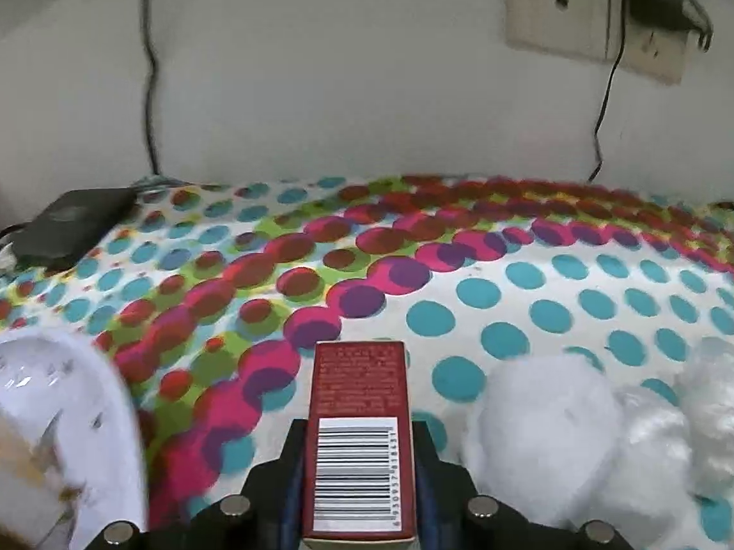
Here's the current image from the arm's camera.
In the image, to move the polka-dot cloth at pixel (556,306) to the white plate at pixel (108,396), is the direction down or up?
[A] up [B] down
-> B
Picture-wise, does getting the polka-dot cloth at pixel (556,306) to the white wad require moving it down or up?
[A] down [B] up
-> A
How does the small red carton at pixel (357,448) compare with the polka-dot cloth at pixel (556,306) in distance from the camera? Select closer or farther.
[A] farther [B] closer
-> B
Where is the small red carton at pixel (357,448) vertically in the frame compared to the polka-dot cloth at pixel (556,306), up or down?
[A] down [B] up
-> A
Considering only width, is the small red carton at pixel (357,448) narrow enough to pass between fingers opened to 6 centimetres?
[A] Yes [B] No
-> A
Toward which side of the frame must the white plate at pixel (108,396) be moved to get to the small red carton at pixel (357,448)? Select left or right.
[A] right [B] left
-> A
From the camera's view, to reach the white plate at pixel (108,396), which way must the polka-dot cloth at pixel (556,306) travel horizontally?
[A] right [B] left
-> B
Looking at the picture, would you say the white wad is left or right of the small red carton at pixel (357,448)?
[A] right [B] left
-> A
